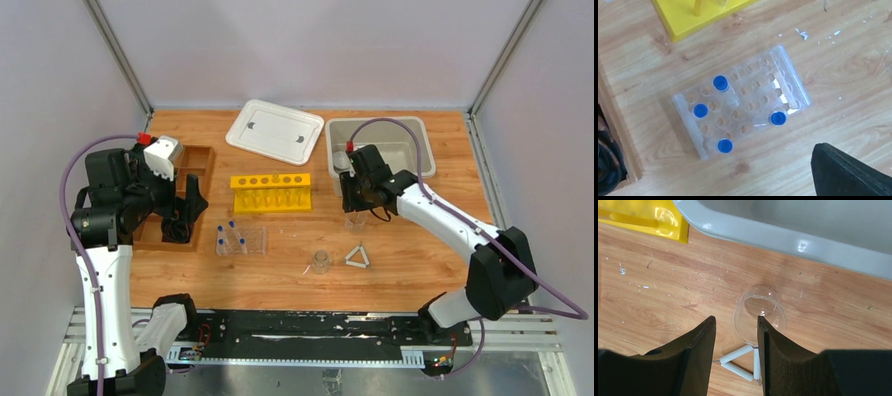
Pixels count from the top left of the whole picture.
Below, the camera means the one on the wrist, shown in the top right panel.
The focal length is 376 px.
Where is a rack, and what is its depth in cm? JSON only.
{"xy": [755, 89], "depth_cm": 42.3}
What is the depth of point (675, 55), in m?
0.432
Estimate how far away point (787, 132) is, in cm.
43.4
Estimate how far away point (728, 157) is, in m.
0.427
